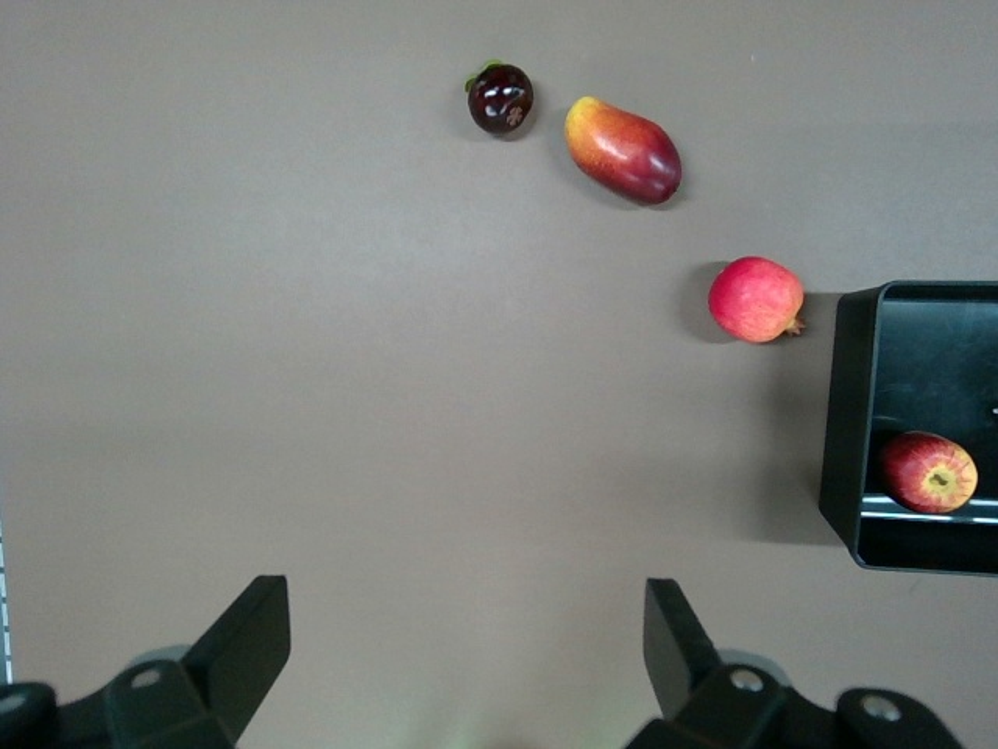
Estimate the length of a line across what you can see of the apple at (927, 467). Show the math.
True span: about 7.0 cm
Edge pixels: (927, 433), (927, 512)
Span in pixels = 512 - 433 = 79 px
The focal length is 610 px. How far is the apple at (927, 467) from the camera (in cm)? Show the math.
Distance = focal length * true span / span in pixels = 610 * 7.0 / 79 = 54.1 cm
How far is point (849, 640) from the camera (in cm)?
62.0
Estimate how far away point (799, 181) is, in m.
0.564
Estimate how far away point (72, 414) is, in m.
0.699
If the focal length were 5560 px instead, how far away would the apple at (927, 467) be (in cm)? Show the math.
Distance = focal length * true span / span in pixels = 5560 * 7.0 / 79 = 492.7 cm
